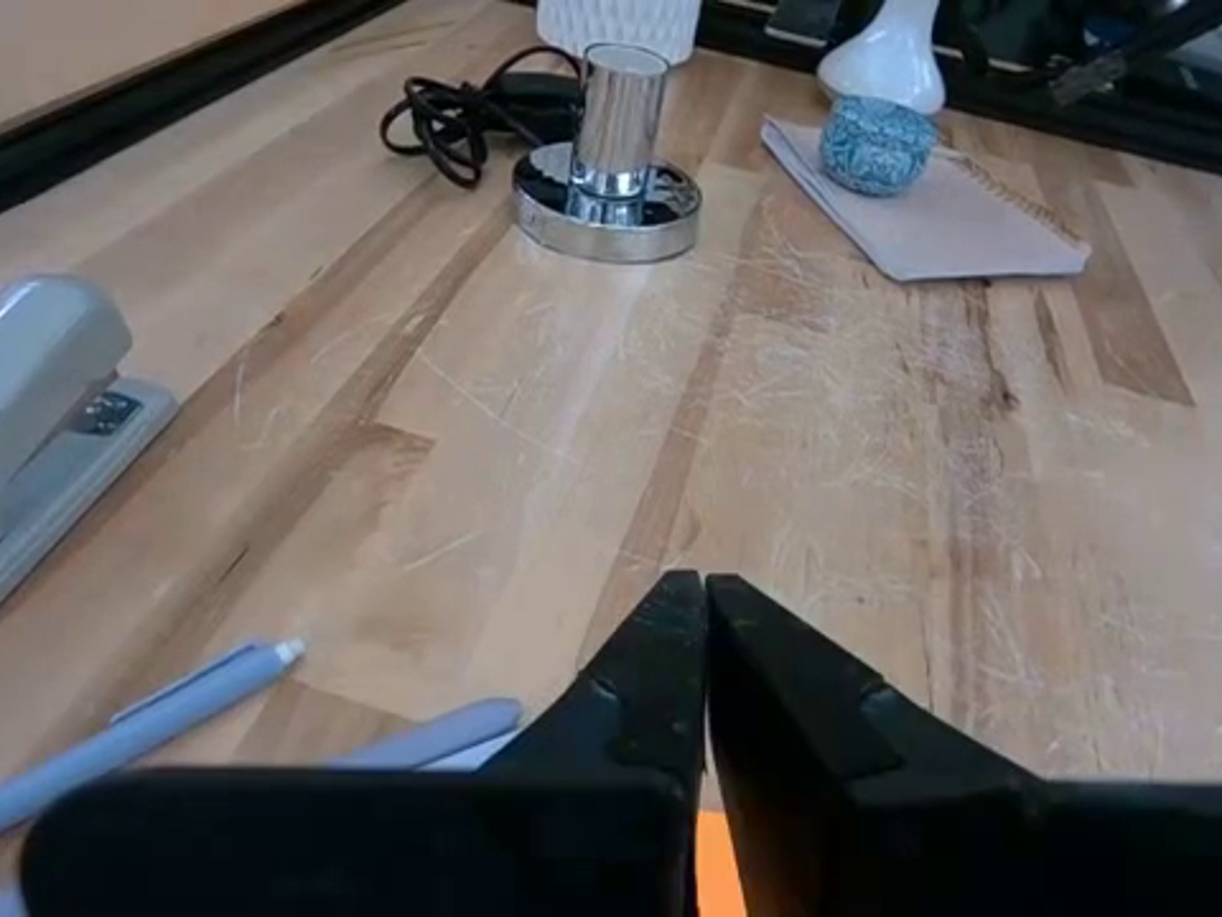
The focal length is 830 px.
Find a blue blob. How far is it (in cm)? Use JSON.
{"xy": [877, 131], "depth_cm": 46.1}
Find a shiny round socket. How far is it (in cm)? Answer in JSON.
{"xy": [627, 72], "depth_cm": 37.3}
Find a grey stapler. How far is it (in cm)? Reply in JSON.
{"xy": [21, 429], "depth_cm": 22.1}
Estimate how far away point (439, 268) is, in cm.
37.3
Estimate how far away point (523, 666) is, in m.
0.231
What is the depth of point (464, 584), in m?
0.249
